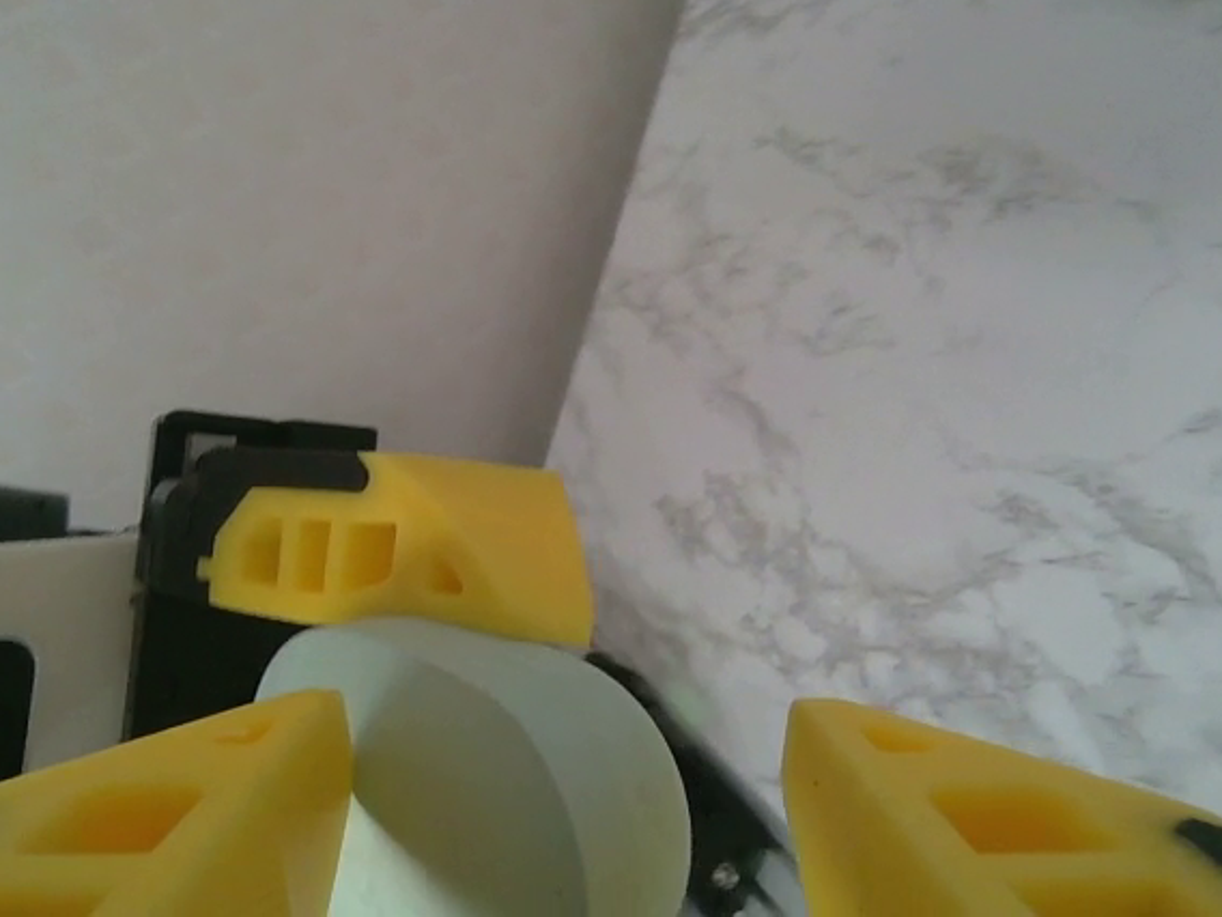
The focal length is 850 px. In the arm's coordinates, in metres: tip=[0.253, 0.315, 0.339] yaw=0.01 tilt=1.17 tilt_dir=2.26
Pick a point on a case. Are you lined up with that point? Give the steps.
Case: pixel (500, 767)
Spot straight below the gripper: (567, 729)
Offset right in the picture ≈ 0.004 m
Offset up in the picture ≈ -0.004 m
Picture right, in the arm's axes = (cos(yaw), sin(yaw)) = (cos(0.01), sin(0.01)) = (1.000, 0.010)
Picture up, in the arm's axes = (-sin(yaw), cos(yaw)) = (-0.010, 1.000)
Move = offset right × picture right + offset up × picture up = 0.004 × (1.000, 0.010) + (-0.004) × (-0.010, 1.000) = (0.004, -0.004) m
Target = tip + move = (0.253, 0.315) + (0.004, -0.004) = (0.257, 0.311) m
Length of the move = √(0.004² + (-0.004)²) = 0.006 m
Lined up (within 0.02 m)? 0.006 < 0.02, so yes
